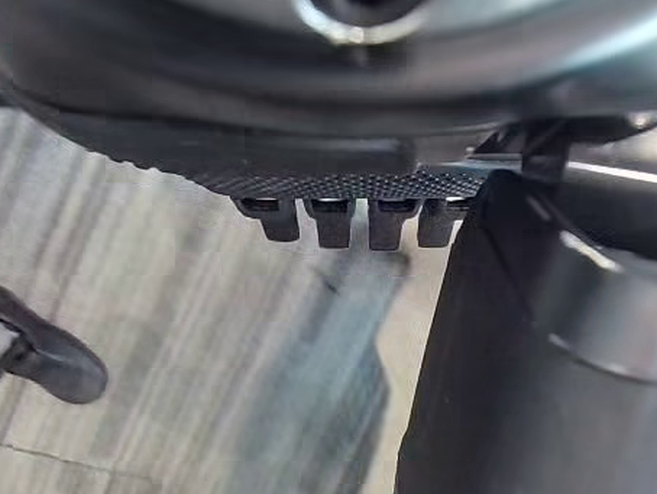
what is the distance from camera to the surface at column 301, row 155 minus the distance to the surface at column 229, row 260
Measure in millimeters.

-556 mm

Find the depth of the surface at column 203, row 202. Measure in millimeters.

601 mm

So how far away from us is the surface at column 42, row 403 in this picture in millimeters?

622 mm

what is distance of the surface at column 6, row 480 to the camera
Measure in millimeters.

630 mm

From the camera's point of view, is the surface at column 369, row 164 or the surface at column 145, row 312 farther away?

the surface at column 145, row 312

